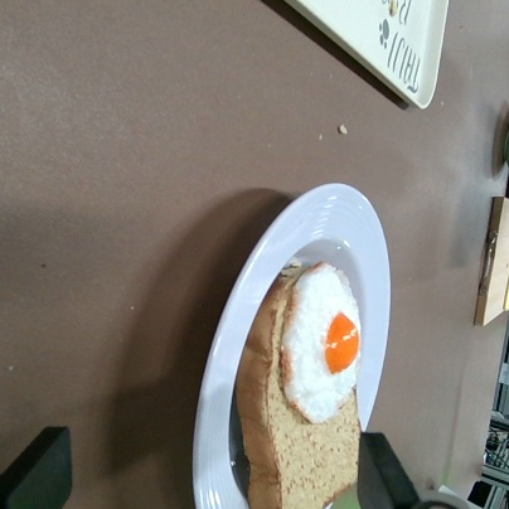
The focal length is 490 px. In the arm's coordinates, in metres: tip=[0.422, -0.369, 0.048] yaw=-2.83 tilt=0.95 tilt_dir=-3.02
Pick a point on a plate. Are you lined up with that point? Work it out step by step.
Plate: at (354, 226)
Where the gripper would land if lowered vertically: (102, 408)
Offset right in the image ≈ 0.166 m
Offset up in the image ≈ 0.056 m
Image right, in the arm's axes = (cos(yaw), sin(yaw)) = (cos(-2.83), sin(-2.83)) = (-0.952, -0.307)
Image up, in the arm's axes = (-sin(yaw), cos(yaw)) = (0.307, -0.952)
Move = offset right · image right + offset up · image up = 0.166 · (-0.952, -0.307) + 0.056 · (0.307, -0.952) = (-0.141, -0.104) m
Goal = tip + move = (0.422, -0.369) + (-0.141, -0.104) = (0.281, -0.473) m
Distance to move = √((-0.141)² + (-0.104)²) = 0.175 m
Lined up (within 0.02 m)? 0.175 ≥ 0.02, so no
